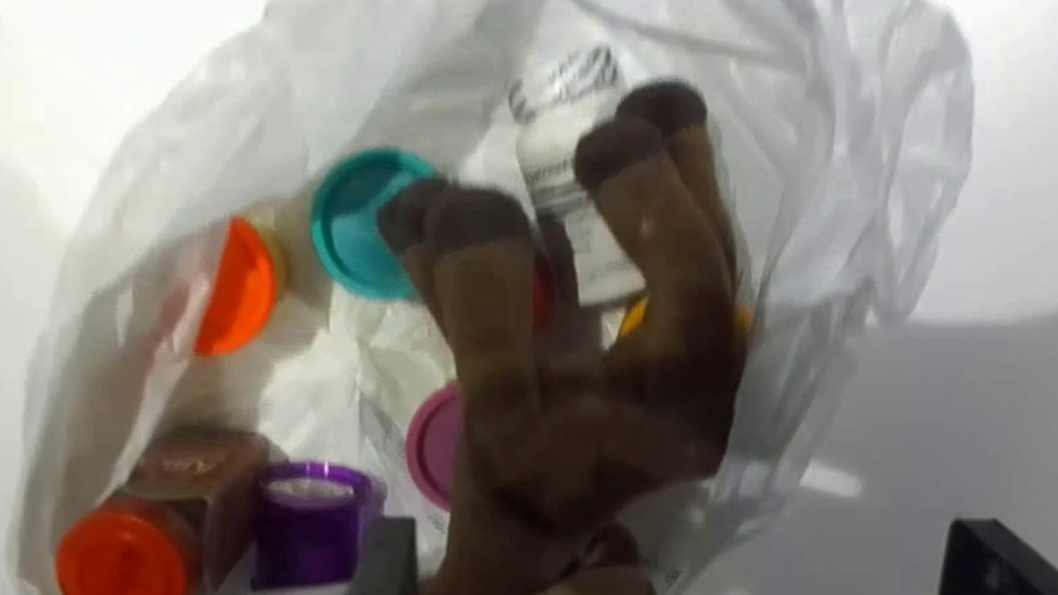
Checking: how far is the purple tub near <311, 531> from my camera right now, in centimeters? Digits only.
38.5

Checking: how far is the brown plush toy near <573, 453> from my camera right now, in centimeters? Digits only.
27.0

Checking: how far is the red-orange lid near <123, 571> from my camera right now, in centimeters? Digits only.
31.5

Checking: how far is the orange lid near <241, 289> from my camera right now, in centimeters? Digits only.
34.5

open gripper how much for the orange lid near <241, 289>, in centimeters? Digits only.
2.3

